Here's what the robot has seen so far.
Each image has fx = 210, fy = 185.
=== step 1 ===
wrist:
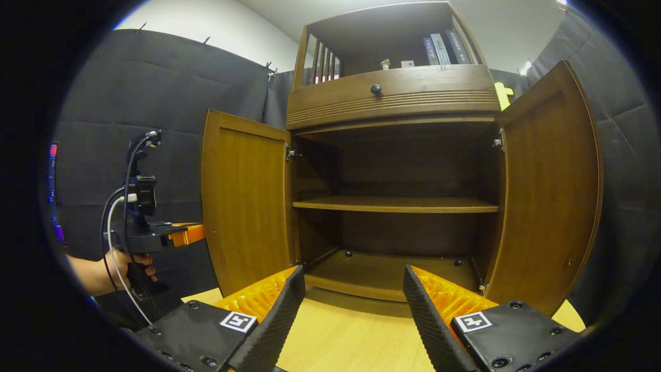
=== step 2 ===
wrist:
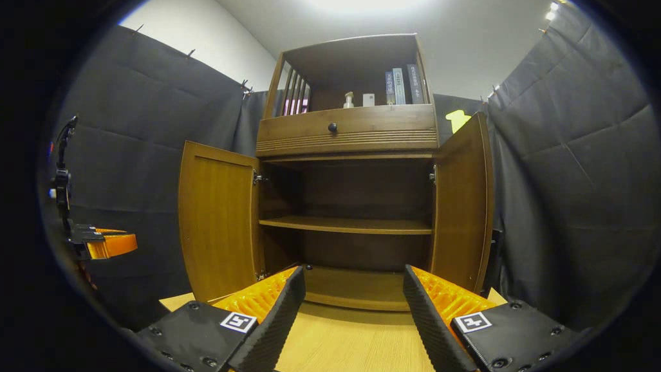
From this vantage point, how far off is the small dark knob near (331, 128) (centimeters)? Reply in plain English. The depth is 54.3 cm.
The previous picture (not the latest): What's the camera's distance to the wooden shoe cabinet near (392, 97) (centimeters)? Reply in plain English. Roughly 41.3 cm.
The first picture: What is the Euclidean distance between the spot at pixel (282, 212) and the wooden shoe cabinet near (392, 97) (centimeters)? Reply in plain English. roughly 43.0 cm
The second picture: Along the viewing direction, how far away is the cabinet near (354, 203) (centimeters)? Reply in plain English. Roughly 83.2 cm from the viewpoint.
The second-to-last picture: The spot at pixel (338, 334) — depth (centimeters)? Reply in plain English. I'd estimate 39.5 cm.
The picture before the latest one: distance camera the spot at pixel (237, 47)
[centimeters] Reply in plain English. I'd say 114.0 cm.
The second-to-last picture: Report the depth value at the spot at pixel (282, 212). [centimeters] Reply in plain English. Roughly 54.7 cm from the viewpoint.
